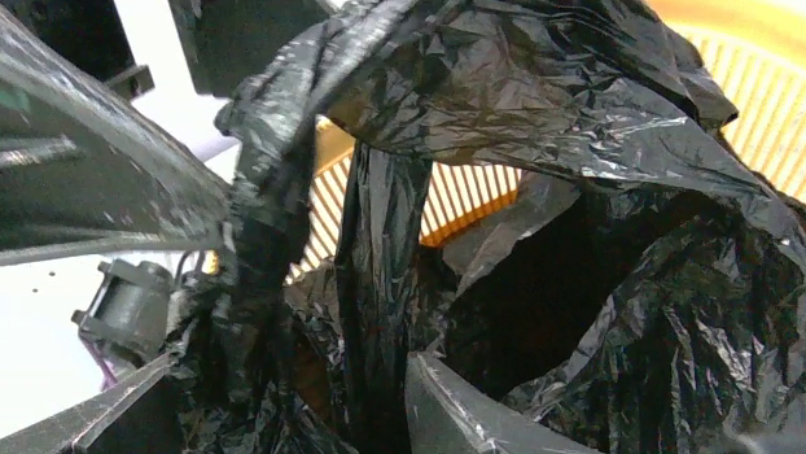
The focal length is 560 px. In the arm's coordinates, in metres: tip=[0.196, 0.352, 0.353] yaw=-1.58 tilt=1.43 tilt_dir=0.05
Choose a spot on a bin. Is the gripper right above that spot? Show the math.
Bin: at (782, 65)
Spot straight below the gripper: (299, 363)
Offset right in the image ≈ 0.163 m
Offset up in the image ≈ 0.114 m
Image right, in the arm's axes = (cos(yaw), sin(yaw)) = (cos(-1.58), sin(-1.58)) = (-0.009, -1.000)
Image up, in the arm's axes = (-sin(yaw), cos(yaw)) = (1.000, -0.009)
Move = offset right × image right + offset up × image up = 0.163 × (-0.009, -1.000) + 0.114 × (1.000, -0.009) = (0.113, -0.164) m
Goal = tip + move = (0.196, 0.352) + (0.113, -0.164) = (0.309, 0.188) m
Length of the move = √(0.113² + (-0.164)²) = 0.199 m
Lined up (within 0.02 m)? 0.199 ≥ 0.02, so no
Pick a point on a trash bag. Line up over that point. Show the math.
Trash bag: at (534, 78)
Spot straight below the gripper: (299, 363)
Offset right in the image ≈ 0.071 m
Offset up in the image ≈ 0.052 m
Image right, in the arm's axes = (cos(yaw), sin(yaw)) = (cos(-1.58), sin(-1.58)) = (-0.009, -1.000)
Image up, in the arm's axes = (-sin(yaw), cos(yaw)) = (1.000, -0.009)
Move = offset right × image right + offset up × image up = 0.071 × (-0.009, -1.000) + 0.052 × (1.000, -0.009) = (0.051, -0.071) m
Goal = tip + move = (0.196, 0.352) + (0.051, -0.071) = (0.247, 0.281) m
Length of the move = √(0.051² + (-0.071)²) = 0.087 m
Lined up to begin with (within 0.02 m)? 0.087 ≥ 0.02, so no
